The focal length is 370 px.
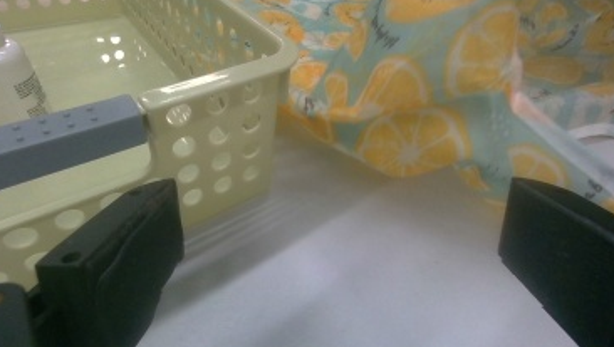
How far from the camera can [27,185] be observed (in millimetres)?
192

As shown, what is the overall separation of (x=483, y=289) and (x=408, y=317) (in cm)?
4.3

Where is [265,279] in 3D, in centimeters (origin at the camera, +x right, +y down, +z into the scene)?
(-1.9, 4.8, 16.7)

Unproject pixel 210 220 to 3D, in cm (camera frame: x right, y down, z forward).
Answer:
(-4.9, 2.4, 18.5)

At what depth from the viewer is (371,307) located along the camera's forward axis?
0.534ft

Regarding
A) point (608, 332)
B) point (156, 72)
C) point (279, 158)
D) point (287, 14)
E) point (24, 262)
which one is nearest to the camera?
point (608, 332)

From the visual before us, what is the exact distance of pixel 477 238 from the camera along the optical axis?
19.3 centimetres

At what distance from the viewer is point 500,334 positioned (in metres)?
0.160

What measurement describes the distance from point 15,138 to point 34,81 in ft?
0.429

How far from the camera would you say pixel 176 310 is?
0.151 m

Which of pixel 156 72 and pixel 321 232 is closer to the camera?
pixel 321 232

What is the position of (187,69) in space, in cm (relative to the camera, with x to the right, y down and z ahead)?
(-8.2, -7.1, 24.8)

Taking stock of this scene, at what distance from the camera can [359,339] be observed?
0.153 meters

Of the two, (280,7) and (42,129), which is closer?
(42,129)

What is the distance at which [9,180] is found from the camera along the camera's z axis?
0.096 meters

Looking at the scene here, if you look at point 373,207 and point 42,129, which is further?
point 373,207

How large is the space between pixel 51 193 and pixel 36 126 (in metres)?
0.113

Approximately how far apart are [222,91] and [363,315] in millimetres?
111

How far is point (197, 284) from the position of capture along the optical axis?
0.161 m

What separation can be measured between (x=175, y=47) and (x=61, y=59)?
0.330ft

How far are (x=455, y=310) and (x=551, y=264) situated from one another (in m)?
0.099

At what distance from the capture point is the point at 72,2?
12.27 inches

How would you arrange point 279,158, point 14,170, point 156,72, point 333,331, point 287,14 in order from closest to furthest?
point 14,170 < point 333,331 < point 279,158 < point 156,72 < point 287,14
